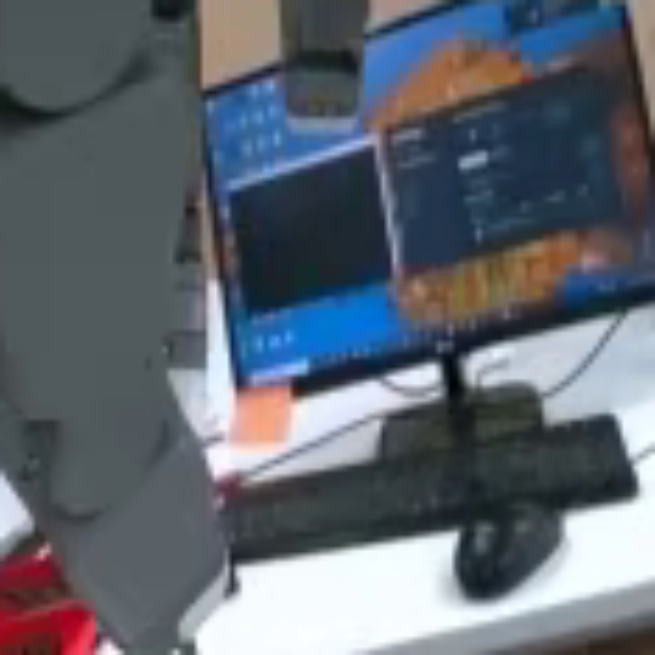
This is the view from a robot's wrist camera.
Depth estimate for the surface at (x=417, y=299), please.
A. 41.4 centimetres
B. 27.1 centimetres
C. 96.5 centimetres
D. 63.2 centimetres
C
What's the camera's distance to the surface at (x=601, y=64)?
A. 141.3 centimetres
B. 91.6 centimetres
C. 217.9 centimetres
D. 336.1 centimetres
B
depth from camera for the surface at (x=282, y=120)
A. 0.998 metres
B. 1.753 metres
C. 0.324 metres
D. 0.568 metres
A
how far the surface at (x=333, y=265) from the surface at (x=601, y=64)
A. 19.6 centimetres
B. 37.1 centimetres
B
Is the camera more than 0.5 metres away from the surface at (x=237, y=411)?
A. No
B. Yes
B
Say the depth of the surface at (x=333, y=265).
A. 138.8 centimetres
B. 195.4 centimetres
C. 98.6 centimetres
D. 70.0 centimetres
C
